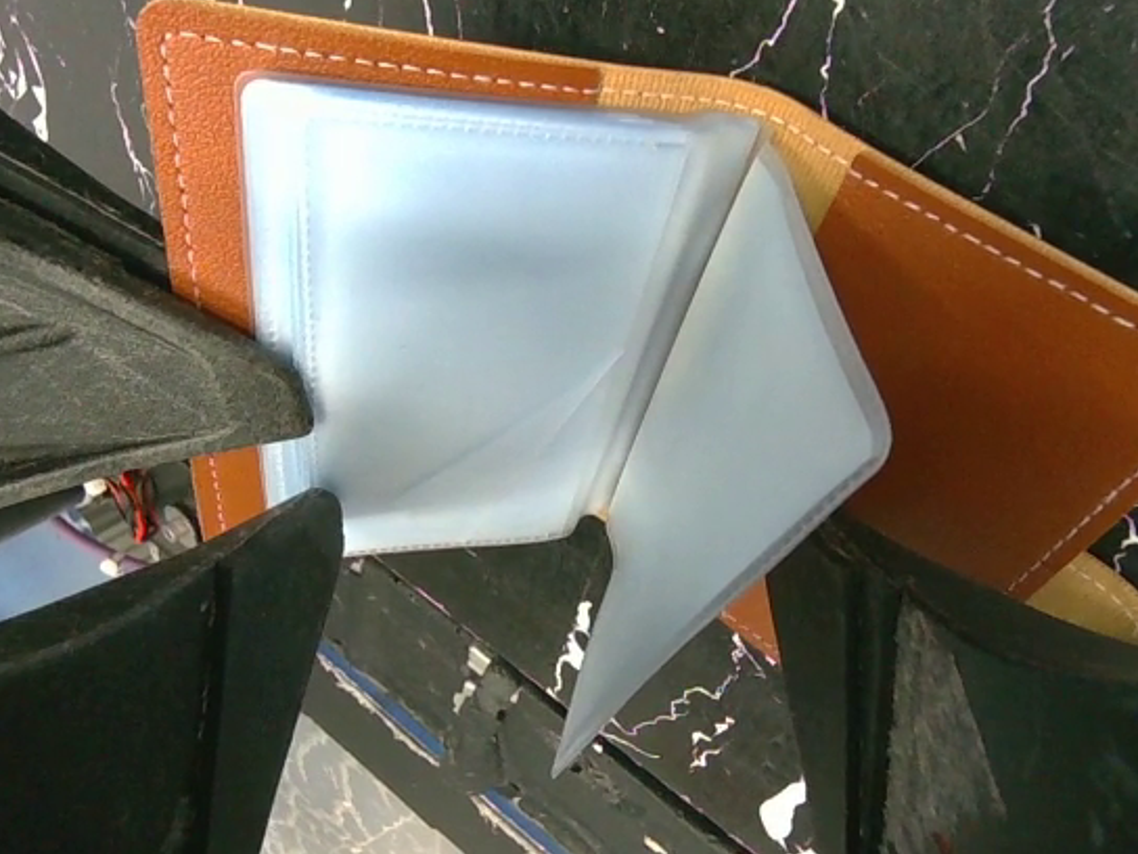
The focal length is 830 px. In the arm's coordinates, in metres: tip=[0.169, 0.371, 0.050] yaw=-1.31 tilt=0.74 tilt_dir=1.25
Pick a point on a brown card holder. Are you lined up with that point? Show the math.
Brown card holder: pixel (1005, 350)
Going straight down, the gripper lands at: (595, 469)
Error right in the image ≈ 0.063 m
Error up in the image ≈ 0.040 m
Image right, in the arm's axes = (cos(yaw), sin(yaw)) = (cos(-1.31), sin(-1.31)) = (0.258, -0.966)
Image up, in the arm's axes = (-sin(yaw), cos(yaw)) = (0.966, 0.258)
Move = error right × image right + error up × image up = 0.063 × (0.258, -0.966) + 0.040 × (0.966, 0.258) = (0.055, -0.051) m
Target = tip + move = (0.169, 0.371) + (0.055, -0.051) = (0.224, 0.320) m
Distance to move = √(0.055² + (-0.051)²) = 0.075 m
Lined up (within 0.02 m)? 0.075 ≥ 0.02, so no
